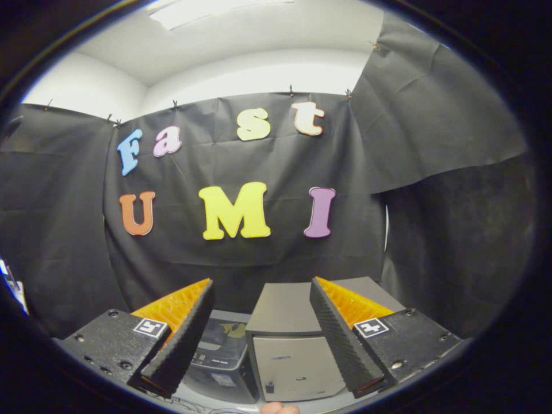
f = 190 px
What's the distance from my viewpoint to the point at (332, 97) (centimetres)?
98.7
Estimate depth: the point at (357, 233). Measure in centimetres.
88.8
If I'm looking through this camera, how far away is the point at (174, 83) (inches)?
46.2
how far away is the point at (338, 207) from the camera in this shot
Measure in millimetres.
929
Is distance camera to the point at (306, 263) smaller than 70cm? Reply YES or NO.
NO.
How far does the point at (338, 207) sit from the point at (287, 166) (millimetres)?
357
